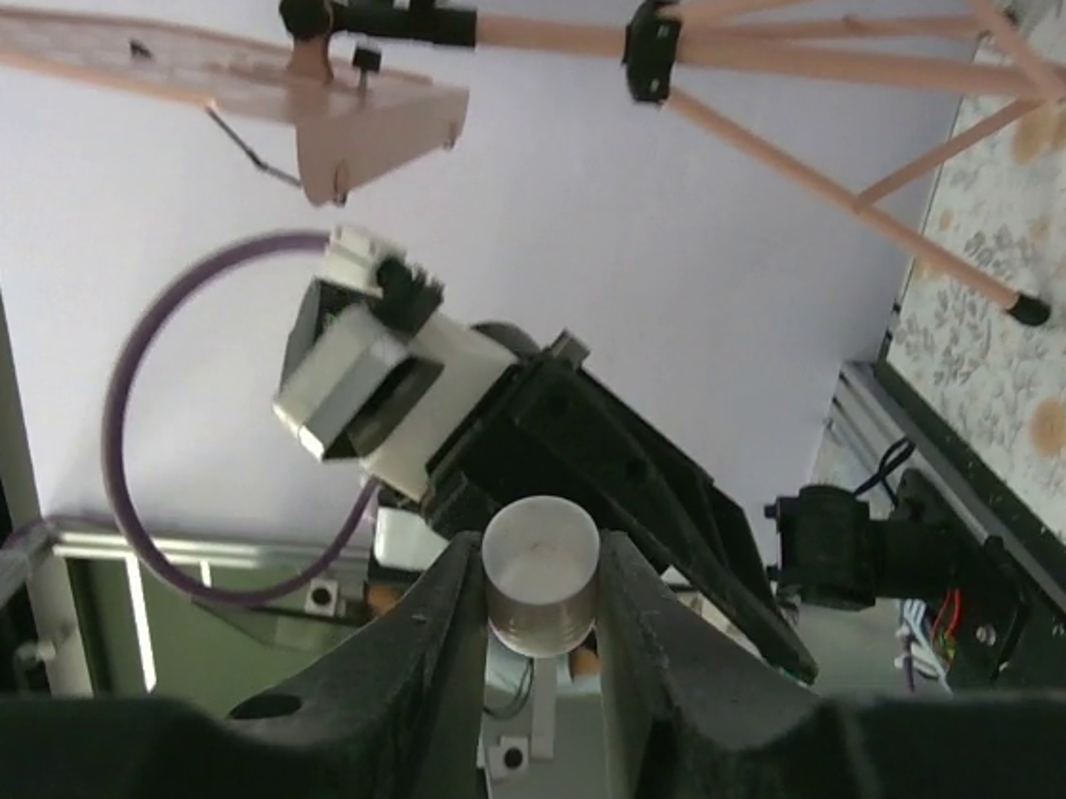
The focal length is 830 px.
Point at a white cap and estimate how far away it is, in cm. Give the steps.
Location: (542, 540)
Edges: (540, 496), (540, 656)
Size in the image = 656 - 496 = 160 px
Physical size: about 2.6 cm
Depth = focal length * physical size / size in the image = 830 * 2.6 / 160 = 13.5 cm
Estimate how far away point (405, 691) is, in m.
0.073
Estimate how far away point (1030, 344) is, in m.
0.574
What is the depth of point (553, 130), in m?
0.788
